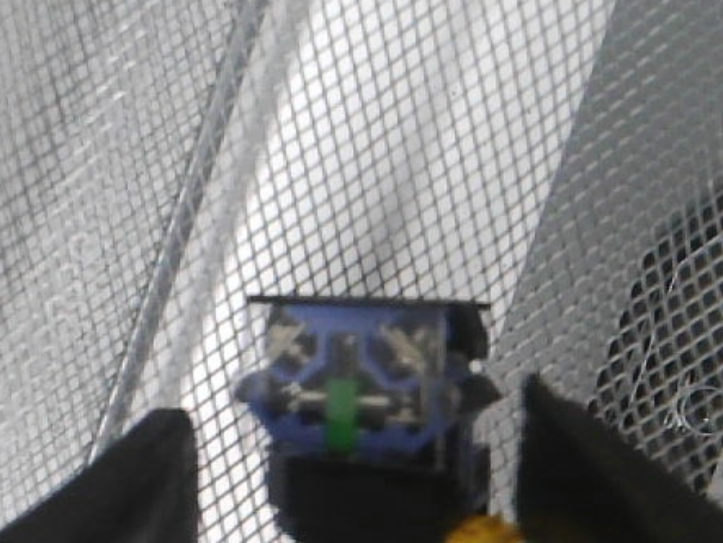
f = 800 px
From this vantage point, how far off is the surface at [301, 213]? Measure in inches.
9.8in, roughly.

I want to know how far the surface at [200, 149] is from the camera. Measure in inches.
Estimated at 9.8in.

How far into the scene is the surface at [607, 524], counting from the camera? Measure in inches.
About 3.6in.

